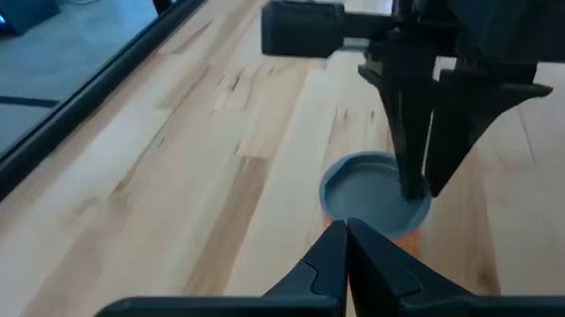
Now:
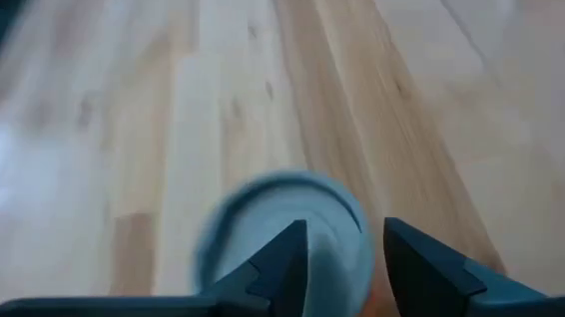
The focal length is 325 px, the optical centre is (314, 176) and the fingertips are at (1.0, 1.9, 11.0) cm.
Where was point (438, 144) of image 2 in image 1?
[480, 187]
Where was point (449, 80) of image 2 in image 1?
[502, 152]
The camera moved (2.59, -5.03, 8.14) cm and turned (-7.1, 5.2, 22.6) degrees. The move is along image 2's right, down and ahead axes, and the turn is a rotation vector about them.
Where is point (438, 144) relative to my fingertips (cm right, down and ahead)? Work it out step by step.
Same point in image 1: (480, 187)
Lens distortion: small
With the camera's turn undone = (480, 187) rotated by (7.1, -5.2, -22.6) degrees = (431, 90)
Disparity in y = 90 - 144 = -54 px
Pixels from centre = 90 - 176 = -86 px
Depth = (focal length * move down - pixels from centre * move ahead) / disparity = (325 * (-5.03) - (-86) * 8.14) / (-54) = (-1634.75 - (-700.04)) / (-54) = -934.71 / (-54) = 17.3 cm
Right of the camera = (x - centre x) * depth / focal length = (438 - 314) * 17.3 / 325 = 6.6 cm
Down from the camera = (y - centre y) * depth / focal length = (144 - 176) * 17.3 / 325 = -1.7 cm
From the fingertips = (right, down, depth) - fingertips = (6.6, -1.7, 17.3) - (1.0, 1.9, 11.0) = (5.6, -3.6, 6.3) cm
Would closing now pinch that exact spot? no
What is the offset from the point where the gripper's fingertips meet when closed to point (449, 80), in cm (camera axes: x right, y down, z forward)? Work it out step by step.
Same point in image 1: (502, 152)
Lens distortion: small
With the camera's turn undone = (502, 152) rotated by (7.1, -5.2, -22.6) degrees = (439, 50)
Disparity in y = 50 - 80 = -30 px
Pixels from centre = 50 - 176 = -126 px
Depth = (focal length * move down - pixels from centre * move ahead) / disparity = (325 * (-5.03) - (-126) * 8.14) / (-30) = (-1634.75 - (-1025.64)) / (-30) = -609.11 / (-30) = 20.3 cm
Right of the camera = (x - centre x) * depth / focal length = (449 - 314) * 20.3 / 325 = 8.4 cm
Down from the camera = (y - centre y) * depth / focal length = (80 - 176) * 20.3 / 325 = -6.0 cm
From the fingertips = (right, down, depth) - fingertips = (8.4, -6.0, 20.3) - (1.0, 1.9, 11.0) = (7.4, -7.9, 9.3) cm
Would closing now pinch that exact spot? no
